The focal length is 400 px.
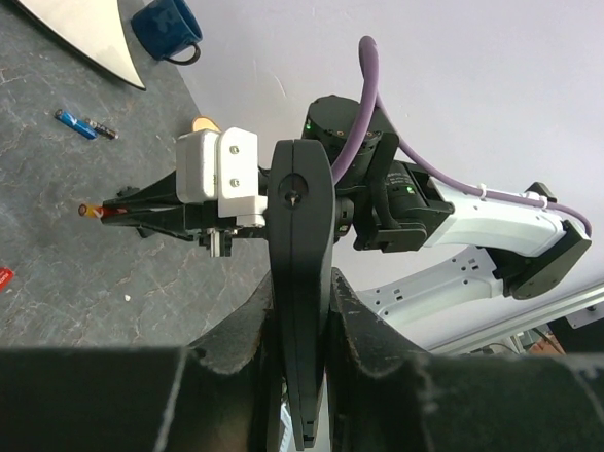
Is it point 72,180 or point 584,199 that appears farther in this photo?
point 584,199

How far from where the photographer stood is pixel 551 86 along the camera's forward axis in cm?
75.8

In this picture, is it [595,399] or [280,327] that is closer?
[595,399]

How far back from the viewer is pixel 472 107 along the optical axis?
2.569ft

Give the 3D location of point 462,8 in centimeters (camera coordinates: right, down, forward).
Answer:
(30.5, -41.4, 75.0)

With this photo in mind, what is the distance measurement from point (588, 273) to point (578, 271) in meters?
0.021

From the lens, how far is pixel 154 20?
66.3 cm

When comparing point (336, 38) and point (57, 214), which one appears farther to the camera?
point (336, 38)

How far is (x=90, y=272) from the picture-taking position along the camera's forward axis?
1.154 ft

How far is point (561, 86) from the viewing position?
756mm

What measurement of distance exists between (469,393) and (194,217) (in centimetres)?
26.5

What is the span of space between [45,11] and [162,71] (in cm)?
28.9

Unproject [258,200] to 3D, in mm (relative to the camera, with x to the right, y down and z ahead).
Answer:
(-27, -16, 250)

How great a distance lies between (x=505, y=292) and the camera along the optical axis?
496 mm

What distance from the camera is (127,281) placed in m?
0.390

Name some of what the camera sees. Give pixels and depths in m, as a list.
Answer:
- remote [296, 201]: 0.081 m

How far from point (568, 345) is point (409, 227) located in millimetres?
849

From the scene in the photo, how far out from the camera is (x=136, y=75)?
21.80 inches
